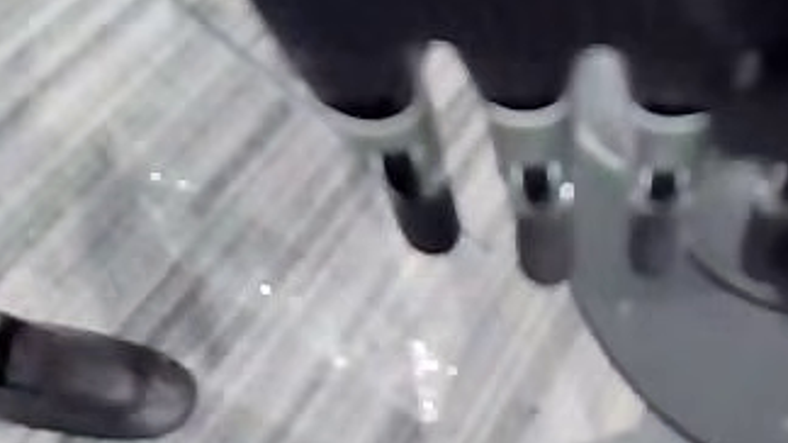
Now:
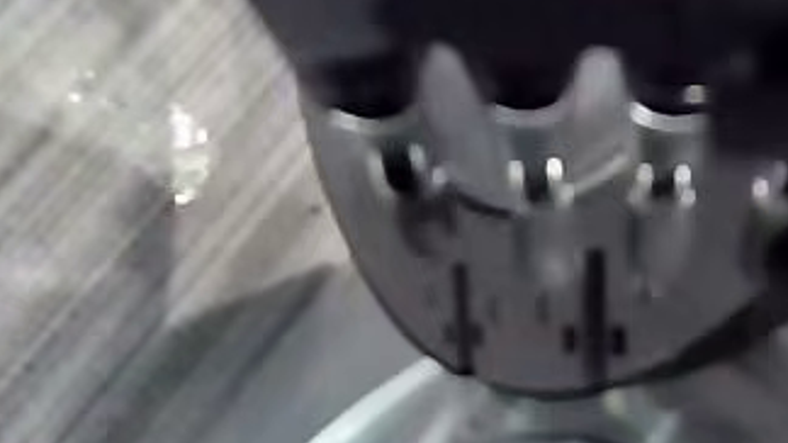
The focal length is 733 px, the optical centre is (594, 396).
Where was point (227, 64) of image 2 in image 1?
[451, 302]
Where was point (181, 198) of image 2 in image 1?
[426, 418]
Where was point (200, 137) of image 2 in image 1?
[436, 363]
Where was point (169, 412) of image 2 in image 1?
out of view
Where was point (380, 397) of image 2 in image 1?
out of view
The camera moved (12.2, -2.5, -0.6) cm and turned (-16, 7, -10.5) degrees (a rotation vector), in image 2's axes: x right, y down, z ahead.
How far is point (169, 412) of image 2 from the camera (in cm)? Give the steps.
Same point in image 1: out of view, so can't triangulate
Estimated depth ≈ 59.5 cm
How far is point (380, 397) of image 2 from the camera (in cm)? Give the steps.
Same point in image 1: out of view, so can't triangulate
Estimated depth ≈ 43.4 cm
